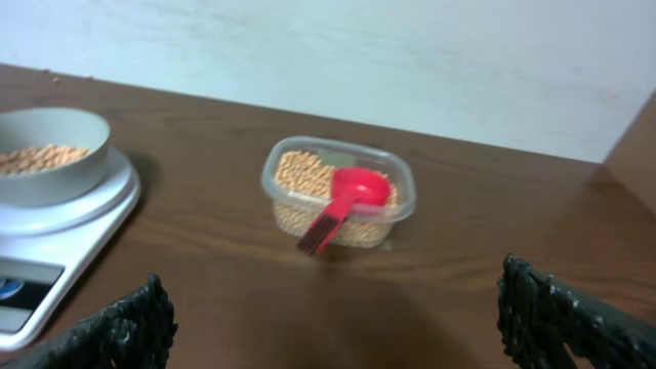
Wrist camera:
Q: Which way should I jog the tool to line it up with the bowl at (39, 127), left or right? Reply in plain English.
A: To grasp the bowl at (39, 127), the jaws have to slide left.
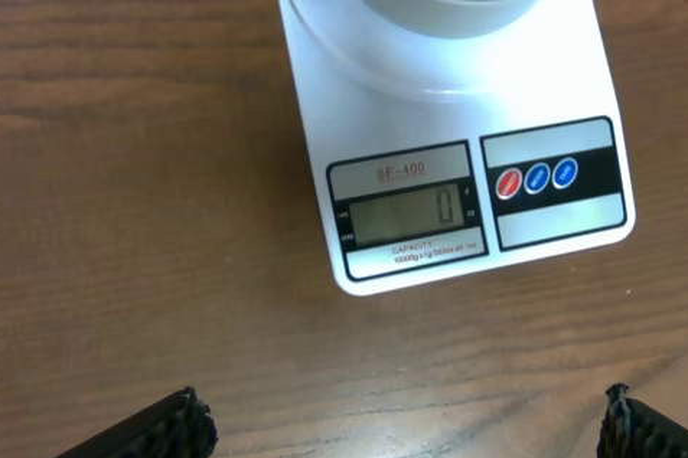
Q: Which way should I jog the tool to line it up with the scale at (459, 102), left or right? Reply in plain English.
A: To grasp the scale at (459, 102), the jaws have to slide right.
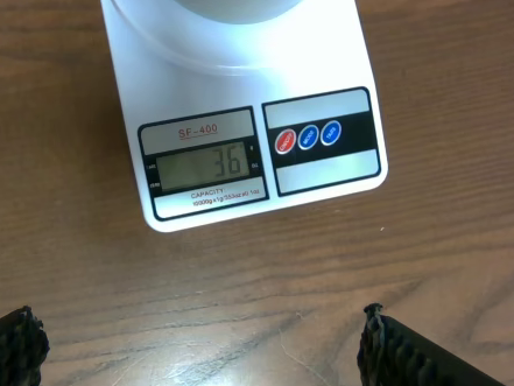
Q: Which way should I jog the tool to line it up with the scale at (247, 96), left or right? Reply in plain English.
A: To grasp the scale at (247, 96), the jaws have to slide right.
